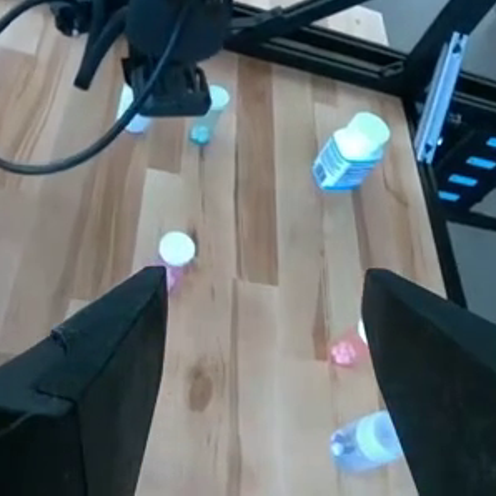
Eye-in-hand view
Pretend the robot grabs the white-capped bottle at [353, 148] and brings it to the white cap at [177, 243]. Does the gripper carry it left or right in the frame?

left

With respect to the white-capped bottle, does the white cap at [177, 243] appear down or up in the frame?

down

